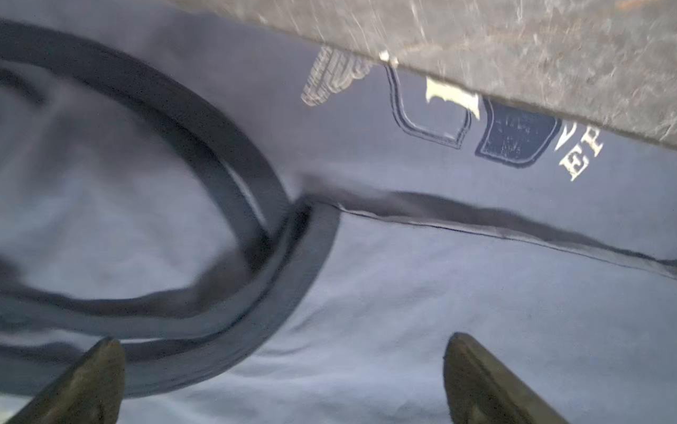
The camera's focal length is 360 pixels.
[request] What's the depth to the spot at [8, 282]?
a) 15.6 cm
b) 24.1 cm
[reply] a
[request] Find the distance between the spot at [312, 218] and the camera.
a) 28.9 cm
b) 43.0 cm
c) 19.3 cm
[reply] c
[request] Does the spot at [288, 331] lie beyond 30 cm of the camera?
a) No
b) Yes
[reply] a
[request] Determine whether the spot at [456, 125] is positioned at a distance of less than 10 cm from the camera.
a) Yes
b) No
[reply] b
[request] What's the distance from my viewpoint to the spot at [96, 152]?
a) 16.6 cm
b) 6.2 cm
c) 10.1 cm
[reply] a
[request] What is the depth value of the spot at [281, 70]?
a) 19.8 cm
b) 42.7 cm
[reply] a
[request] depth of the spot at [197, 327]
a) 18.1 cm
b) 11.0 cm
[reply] a
